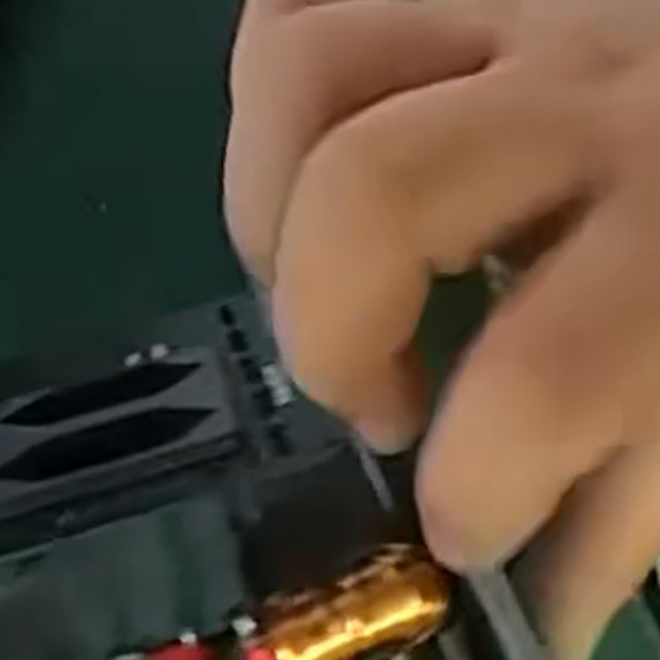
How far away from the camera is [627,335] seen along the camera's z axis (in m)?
0.159

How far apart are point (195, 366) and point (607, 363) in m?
0.092

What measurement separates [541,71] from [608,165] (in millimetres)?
21

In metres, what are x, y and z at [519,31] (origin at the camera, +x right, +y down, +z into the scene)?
(0.029, -0.046, 0.189)

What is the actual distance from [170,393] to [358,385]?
2.32 inches

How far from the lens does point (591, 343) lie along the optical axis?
15.8 cm

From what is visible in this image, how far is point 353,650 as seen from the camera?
0.679 feet

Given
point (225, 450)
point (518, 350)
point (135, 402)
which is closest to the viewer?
point (518, 350)

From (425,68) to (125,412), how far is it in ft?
0.262

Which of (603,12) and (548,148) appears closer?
(548,148)

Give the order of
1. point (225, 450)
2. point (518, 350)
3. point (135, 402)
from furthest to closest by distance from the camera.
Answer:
1. point (135, 402)
2. point (225, 450)
3. point (518, 350)

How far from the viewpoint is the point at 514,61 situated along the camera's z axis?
0.592 ft

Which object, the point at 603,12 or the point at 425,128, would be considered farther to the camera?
the point at 603,12

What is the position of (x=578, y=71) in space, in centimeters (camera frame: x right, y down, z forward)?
(3.7, -3.8, 18.4)

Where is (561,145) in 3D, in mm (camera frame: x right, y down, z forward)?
(31, -25, 168)

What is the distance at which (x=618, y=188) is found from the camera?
0.167m

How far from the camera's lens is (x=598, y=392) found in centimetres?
15.6

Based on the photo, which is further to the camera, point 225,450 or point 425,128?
point 225,450

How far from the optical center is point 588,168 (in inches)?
6.62

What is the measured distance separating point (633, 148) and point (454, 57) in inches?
1.15

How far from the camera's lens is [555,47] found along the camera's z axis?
188 mm

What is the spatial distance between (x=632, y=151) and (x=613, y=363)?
0.032 metres

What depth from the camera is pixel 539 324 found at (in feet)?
0.522
